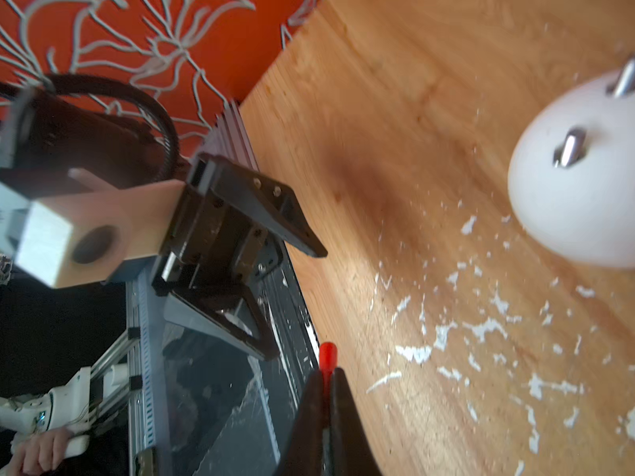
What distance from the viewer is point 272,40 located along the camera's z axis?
1.857 ft

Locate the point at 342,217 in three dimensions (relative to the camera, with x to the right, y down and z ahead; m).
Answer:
(0.036, -0.027, 0.376)

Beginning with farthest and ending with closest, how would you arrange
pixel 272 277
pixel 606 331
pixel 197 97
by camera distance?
pixel 197 97, pixel 272 277, pixel 606 331

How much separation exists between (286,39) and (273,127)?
0.213m

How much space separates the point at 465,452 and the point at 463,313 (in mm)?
117

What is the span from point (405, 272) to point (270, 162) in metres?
0.317

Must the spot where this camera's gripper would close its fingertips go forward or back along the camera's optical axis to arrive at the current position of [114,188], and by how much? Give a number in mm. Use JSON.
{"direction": "forward", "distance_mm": 44}

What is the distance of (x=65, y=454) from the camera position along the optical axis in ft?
2.036

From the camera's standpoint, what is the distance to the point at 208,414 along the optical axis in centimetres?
48.0

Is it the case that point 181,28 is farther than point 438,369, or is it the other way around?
point 181,28

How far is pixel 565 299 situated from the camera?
22.0cm

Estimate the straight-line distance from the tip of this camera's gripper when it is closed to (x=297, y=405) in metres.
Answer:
0.320

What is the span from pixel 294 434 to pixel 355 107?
40.7 cm

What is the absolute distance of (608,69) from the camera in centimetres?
22.7

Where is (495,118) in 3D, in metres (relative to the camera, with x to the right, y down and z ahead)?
(0.192, -0.120, 0.277)

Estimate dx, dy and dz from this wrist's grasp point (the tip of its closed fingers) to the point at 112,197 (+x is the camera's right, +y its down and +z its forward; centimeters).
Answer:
(-10.2, -6.7, 3.4)

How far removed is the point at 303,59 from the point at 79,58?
16.00 inches

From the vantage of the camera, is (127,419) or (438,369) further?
(127,419)

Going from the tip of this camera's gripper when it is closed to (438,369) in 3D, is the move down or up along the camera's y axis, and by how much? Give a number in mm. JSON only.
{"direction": "down", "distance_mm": 76}

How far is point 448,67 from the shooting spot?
1.045 ft

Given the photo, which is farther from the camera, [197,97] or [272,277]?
[197,97]

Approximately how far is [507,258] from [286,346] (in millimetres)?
304

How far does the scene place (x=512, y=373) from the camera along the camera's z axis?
0.234 metres

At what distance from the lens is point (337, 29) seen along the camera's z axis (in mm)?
450

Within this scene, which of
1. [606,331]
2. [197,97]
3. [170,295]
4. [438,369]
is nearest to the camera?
[170,295]

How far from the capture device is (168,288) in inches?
7.37

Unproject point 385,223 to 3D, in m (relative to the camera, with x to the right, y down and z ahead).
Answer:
(0.087, -0.017, 0.335)
